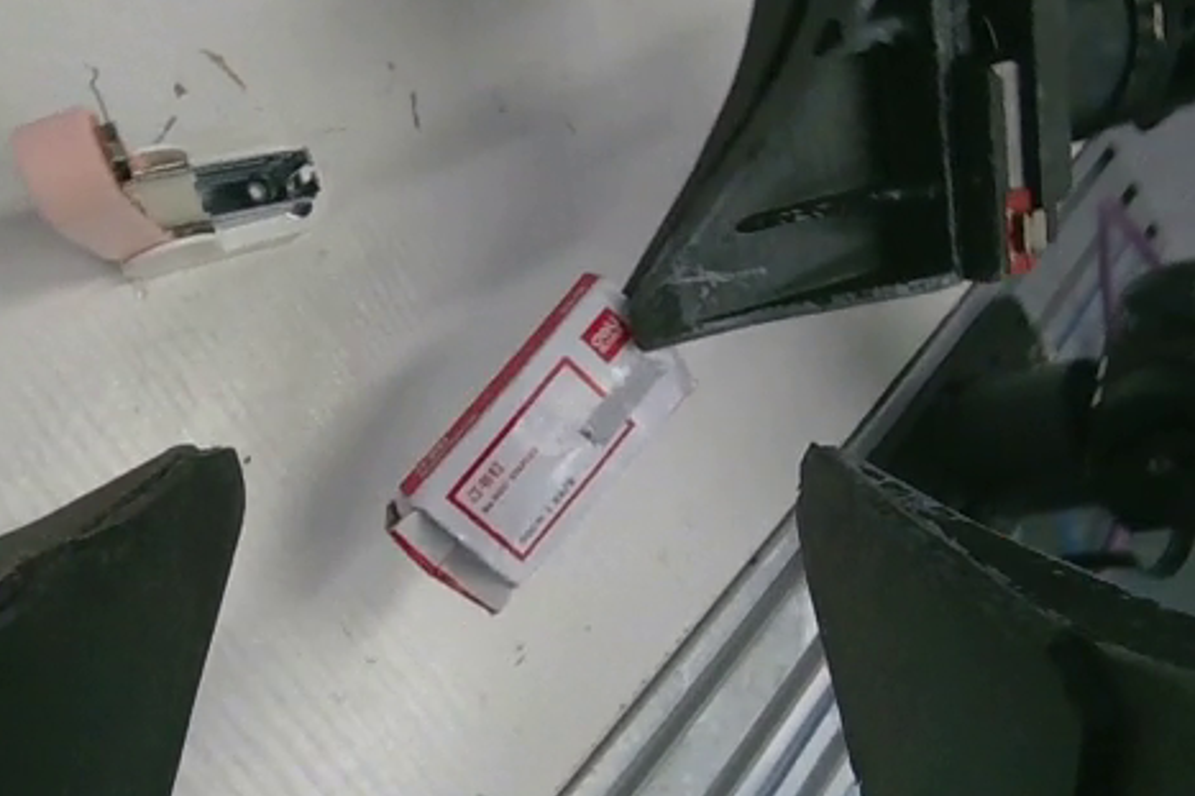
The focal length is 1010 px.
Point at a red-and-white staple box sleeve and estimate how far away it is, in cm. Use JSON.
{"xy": [574, 405], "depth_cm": 23.3}
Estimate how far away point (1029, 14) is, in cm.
21.6
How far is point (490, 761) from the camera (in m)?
0.289
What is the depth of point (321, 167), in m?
0.304
